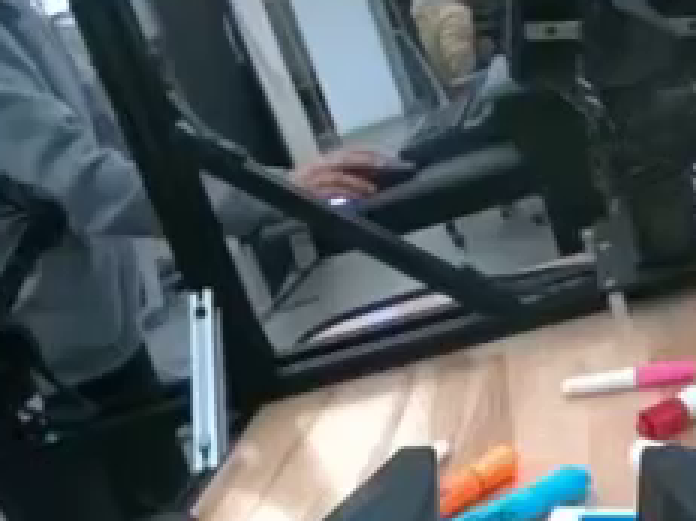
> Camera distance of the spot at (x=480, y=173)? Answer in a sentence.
The distance between the lens and the spot at (x=480, y=173) is 48.0 inches.
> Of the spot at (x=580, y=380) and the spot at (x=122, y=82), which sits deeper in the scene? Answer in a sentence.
Looking at the spot at (x=580, y=380) and the spot at (x=122, y=82), the one further back is the spot at (x=122, y=82).
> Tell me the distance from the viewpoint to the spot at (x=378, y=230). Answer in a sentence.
Relative to the camera, the spot at (x=378, y=230) sits at a depth of 30.2 inches.
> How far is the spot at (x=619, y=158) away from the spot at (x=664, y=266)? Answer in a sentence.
The spot at (x=664, y=266) lies at a distance from the spot at (x=619, y=158) of about 3.5 inches.
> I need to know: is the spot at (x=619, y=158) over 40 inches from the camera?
no
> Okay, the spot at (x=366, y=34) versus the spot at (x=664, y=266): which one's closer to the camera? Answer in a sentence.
Of the two, the spot at (x=366, y=34) and the spot at (x=664, y=266), the one nearest the camera is the spot at (x=664, y=266).
